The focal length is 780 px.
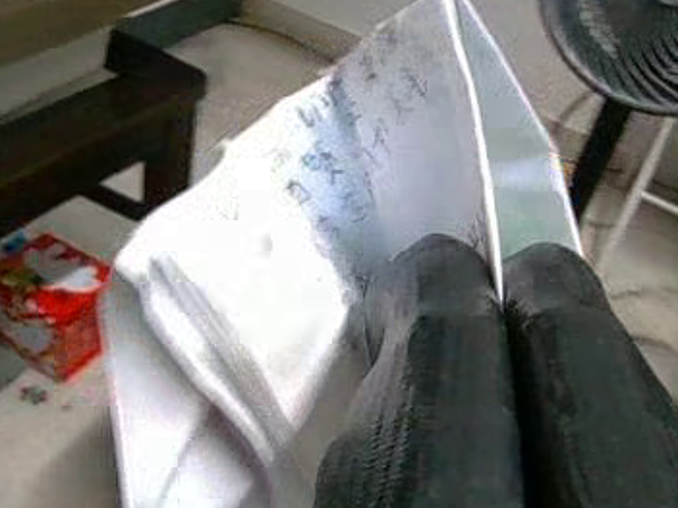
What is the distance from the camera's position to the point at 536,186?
122 millimetres

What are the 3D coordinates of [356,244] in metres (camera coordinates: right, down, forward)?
(0.003, -0.002, 0.125)

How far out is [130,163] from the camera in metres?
0.82

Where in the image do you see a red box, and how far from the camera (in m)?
[41, 300], 0.994 m

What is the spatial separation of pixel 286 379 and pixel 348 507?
0.06m

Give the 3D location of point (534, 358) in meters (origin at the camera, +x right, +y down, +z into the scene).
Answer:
(0.018, 0.009, 0.069)

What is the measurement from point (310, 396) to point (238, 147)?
47mm

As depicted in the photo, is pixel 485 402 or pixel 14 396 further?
pixel 14 396

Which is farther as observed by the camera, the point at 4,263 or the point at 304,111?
the point at 4,263

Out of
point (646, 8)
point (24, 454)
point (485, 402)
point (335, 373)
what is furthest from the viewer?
point (24, 454)

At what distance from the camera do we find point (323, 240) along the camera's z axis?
0.418 feet

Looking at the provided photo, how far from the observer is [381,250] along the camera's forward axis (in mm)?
123

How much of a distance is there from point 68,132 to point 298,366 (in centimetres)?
66.7

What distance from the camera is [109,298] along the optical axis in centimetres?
12.3

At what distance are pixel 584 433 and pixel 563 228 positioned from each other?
2.56 inches

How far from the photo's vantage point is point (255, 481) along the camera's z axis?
117mm

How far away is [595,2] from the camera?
69.5cm

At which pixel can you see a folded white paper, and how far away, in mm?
[311,311], 121 mm

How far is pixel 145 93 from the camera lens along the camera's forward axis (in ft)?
2.67
